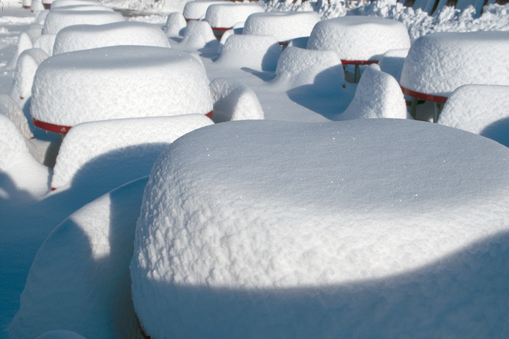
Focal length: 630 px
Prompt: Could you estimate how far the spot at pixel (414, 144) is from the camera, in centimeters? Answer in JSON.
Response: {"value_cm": 242.7}

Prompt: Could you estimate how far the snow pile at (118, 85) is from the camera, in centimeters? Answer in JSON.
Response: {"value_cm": 355.1}

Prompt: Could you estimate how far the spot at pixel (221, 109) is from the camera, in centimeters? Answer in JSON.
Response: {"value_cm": 418.3}

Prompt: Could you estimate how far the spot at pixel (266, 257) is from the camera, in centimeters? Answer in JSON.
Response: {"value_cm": 209.8}

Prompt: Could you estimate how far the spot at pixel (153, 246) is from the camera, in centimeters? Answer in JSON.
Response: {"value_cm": 231.7}

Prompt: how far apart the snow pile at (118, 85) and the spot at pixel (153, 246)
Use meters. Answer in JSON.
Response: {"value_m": 1.502}

